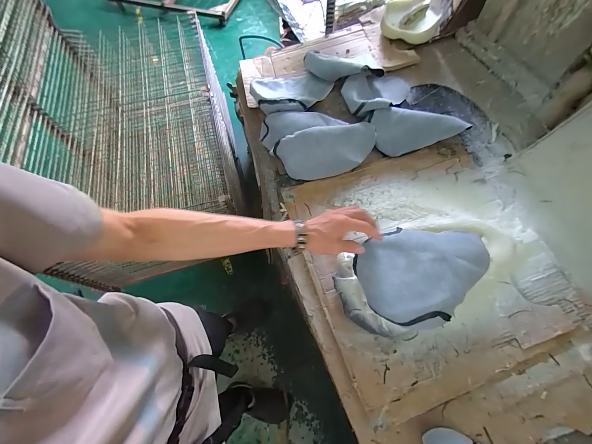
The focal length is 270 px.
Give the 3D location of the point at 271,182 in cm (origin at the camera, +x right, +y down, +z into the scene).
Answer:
(-7.7, -12.3, 83.7)

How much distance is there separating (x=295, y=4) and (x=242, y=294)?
5.620 ft

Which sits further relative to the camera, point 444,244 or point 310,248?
point 444,244

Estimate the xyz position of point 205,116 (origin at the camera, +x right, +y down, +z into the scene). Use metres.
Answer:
(-0.422, -0.491, 1.254)

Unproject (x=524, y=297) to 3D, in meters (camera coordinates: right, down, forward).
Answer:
(0.528, 0.175, 0.622)

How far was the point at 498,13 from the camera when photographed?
85.8 centimetres

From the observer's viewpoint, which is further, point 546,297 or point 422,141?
point 422,141

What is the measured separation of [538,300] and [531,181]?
33.8 cm

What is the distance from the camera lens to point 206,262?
1.447 metres

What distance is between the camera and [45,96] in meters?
1.214

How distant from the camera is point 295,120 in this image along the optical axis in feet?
2.668

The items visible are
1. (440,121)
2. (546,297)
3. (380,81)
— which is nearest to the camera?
(546,297)

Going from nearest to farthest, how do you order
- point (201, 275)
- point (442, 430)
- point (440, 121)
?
point (442, 430) → point (440, 121) → point (201, 275)

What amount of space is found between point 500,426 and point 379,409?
247 millimetres

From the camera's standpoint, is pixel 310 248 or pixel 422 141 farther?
pixel 422 141

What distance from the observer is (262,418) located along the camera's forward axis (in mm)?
1169

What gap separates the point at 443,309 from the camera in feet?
1.648

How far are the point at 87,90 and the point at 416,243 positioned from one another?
1699 mm

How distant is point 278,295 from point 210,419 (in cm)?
95.6

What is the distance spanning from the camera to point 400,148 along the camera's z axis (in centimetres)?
79.2

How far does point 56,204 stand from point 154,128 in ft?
3.812

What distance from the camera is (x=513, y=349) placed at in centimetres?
58.1

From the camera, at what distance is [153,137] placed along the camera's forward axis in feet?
4.096
